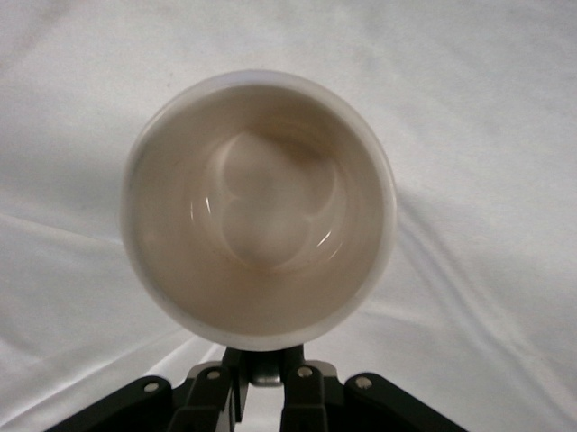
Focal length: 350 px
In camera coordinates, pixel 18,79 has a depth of 0.235 metres.
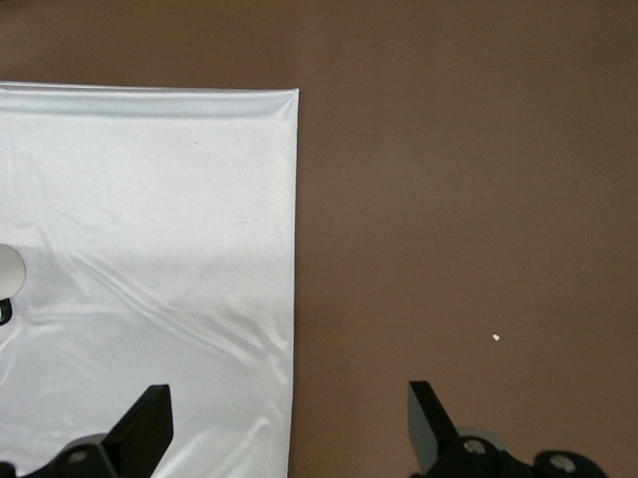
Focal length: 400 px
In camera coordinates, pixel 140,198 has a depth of 0.599 metres.
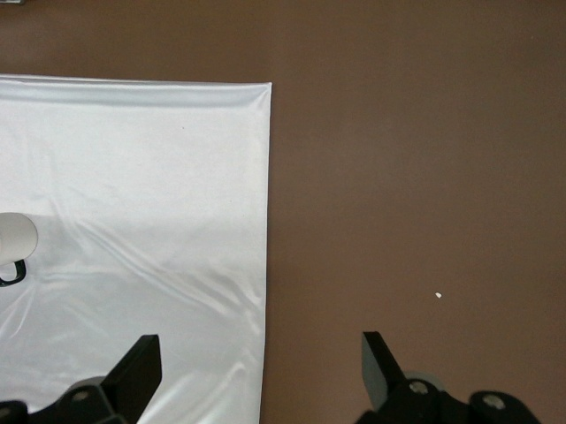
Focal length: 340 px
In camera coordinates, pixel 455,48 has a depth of 0.564 metres.
